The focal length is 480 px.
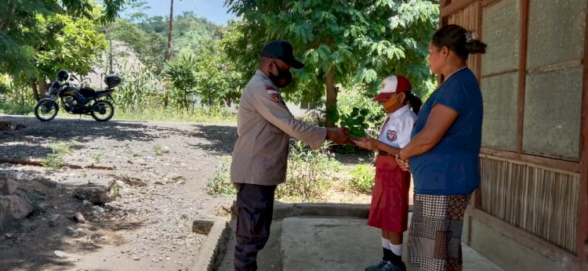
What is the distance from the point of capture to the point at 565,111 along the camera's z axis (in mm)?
2709

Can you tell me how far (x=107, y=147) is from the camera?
9.27m

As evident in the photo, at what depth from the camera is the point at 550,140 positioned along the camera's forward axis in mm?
2834

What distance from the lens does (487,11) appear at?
3.69 metres

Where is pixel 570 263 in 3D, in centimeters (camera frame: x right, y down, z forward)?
(147, 68, 256)

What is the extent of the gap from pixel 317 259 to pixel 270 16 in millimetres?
6844

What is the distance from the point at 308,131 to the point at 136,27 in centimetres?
4211

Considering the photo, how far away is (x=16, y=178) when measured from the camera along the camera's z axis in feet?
20.0

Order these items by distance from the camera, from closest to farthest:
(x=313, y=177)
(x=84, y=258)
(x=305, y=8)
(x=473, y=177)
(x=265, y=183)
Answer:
1. (x=473, y=177)
2. (x=265, y=183)
3. (x=84, y=258)
4. (x=313, y=177)
5. (x=305, y=8)

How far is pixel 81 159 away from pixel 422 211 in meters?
6.75

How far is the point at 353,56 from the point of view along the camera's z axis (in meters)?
9.53

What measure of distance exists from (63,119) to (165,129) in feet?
11.5

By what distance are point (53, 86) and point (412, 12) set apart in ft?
31.4

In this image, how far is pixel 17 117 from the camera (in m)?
15.1

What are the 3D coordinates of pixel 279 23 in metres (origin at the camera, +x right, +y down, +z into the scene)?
(-0.29, -2.23, 9.59)

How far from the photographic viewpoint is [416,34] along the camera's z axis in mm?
10500

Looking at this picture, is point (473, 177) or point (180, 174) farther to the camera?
point (180, 174)

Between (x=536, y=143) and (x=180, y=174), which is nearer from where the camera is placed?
(x=536, y=143)

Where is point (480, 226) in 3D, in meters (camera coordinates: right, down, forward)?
(1.40, 0.69, 3.63)

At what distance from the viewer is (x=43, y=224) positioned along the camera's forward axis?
483cm

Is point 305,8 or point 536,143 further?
point 305,8

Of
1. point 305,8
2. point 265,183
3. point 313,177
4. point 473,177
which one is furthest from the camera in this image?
point 305,8

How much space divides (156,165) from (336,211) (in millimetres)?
4111
